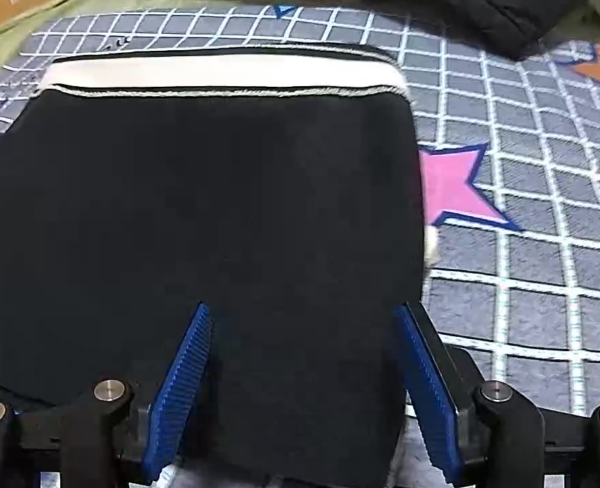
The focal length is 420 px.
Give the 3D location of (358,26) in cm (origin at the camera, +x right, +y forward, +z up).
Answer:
(6.6, 41.8, 24.1)

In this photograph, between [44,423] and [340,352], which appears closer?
[44,423]

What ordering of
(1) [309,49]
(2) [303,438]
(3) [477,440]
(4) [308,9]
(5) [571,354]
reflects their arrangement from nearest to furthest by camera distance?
1. (3) [477,440]
2. (2) [303,438]
3. (5) [571,354]
4. (1) [309,49]
5. (4) [308,9]

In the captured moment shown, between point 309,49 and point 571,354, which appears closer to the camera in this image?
point 571,354

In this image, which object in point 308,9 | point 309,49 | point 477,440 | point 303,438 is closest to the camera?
point 477,440

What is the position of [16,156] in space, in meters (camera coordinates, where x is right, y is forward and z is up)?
(-0.195, 0.235, 0.055)

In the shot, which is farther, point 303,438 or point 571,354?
point 571,354

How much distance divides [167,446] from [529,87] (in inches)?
15.90

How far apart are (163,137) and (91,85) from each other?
11.0 cm

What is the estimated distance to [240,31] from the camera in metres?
0.430

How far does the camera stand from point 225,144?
0.218 meters

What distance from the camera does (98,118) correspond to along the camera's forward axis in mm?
250

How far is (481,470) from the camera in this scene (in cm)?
6.4

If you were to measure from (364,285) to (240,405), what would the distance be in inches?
2.63

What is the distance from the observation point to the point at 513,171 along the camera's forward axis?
0.261 m

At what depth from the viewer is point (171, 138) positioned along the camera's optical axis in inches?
8.96

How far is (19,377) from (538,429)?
0.610 feet

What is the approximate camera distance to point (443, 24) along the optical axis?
41.5 centimetres

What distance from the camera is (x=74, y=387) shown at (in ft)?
0.475

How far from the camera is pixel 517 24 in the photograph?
349mm

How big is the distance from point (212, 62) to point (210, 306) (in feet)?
0.577

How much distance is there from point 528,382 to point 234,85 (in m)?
0.234

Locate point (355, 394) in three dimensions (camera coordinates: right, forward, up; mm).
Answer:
(20, 144, -54)
